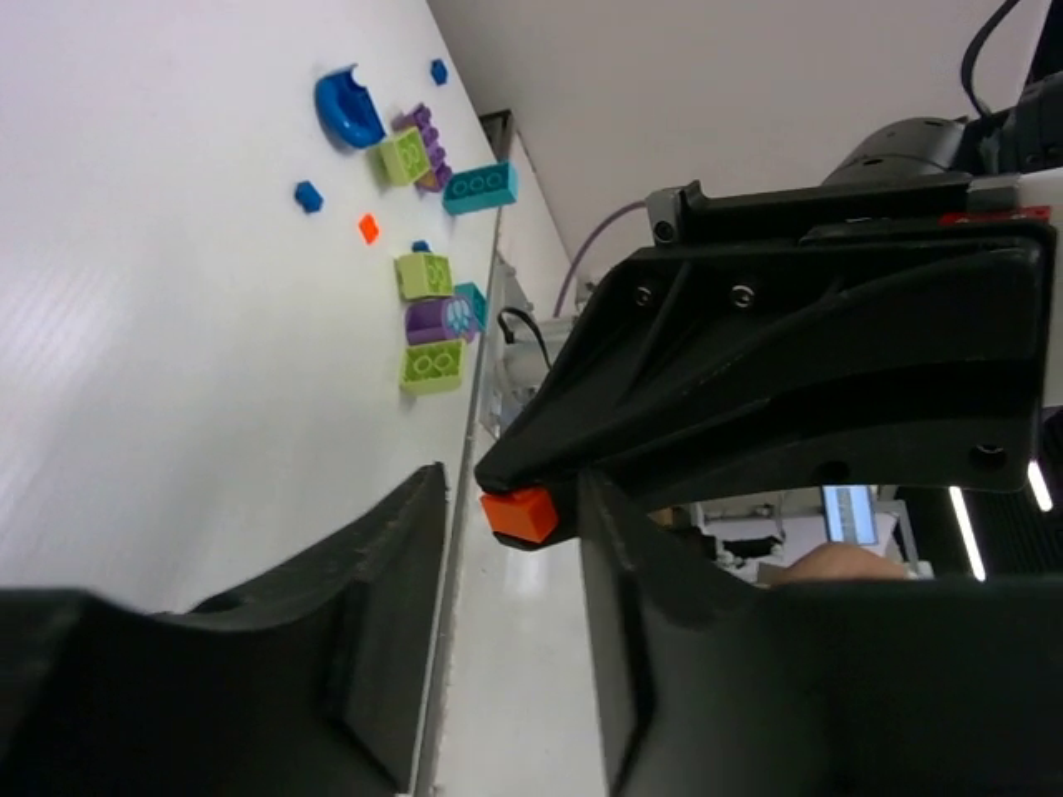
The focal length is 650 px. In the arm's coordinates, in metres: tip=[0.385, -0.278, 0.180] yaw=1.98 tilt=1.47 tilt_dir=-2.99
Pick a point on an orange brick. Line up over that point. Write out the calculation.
Orange brick: at (525, 515)
Going straight down, the gripper lands at: (508, 480)
Error right in the image: about 0.003 m
Error up in the image: about -0.008 m
Image right, in the arm's axes = (cos(yaw), sin(yaw)) = (cos(1.98), sin(1.98)) = (-0.398, 0.917)
Image up, in the arm's axes = (-sin(yaw), cos(yaw)) = (-0.917, -0.398)
Move = error right * image right + error up * image up = 0.003 * (-0.398, 0.917) + (-0.008) * (-0.917, -0.398) = (0.006, 0.006) m
Goal = tip + move = (0.385, -0.278) + (0.006, 0.006) = (0.391, -0.272) m
Distance to move = sqrt(0.006^2 + 0.006^2) = 0.008 m
Lined up to begin with (within 0.02 m)? 0.008 < 0.02, so yes
